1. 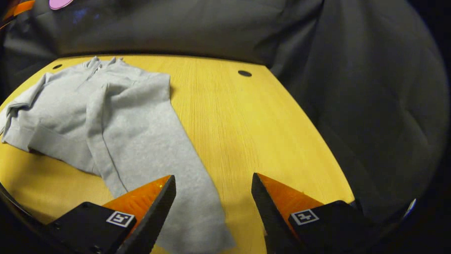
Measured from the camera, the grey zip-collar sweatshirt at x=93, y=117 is 19.5 cm away.
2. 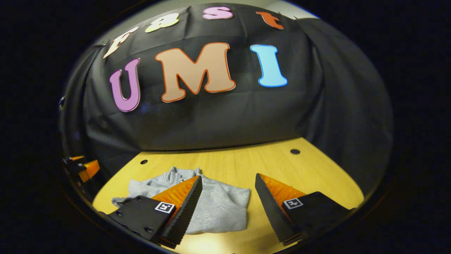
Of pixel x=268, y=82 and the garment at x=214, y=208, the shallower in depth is the garment at x=214, y=208.
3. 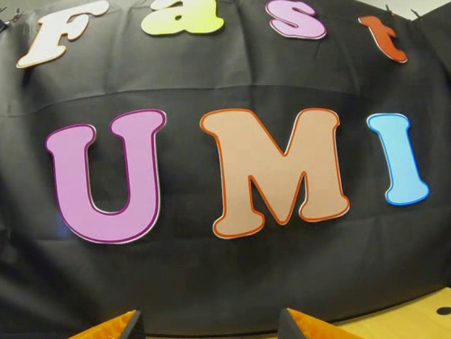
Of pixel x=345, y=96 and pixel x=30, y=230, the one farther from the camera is pixel x=345, y=96.
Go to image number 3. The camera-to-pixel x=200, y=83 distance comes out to 60.5 cm.
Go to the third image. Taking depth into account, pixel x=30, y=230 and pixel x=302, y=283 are 68.6 cm apart.
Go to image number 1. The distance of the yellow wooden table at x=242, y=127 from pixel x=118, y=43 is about 65.7 cm.
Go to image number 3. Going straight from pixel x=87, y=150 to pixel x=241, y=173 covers 36.5 cm.
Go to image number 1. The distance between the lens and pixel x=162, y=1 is 39.3 cm.
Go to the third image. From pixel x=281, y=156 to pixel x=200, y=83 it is 27.7 cm.
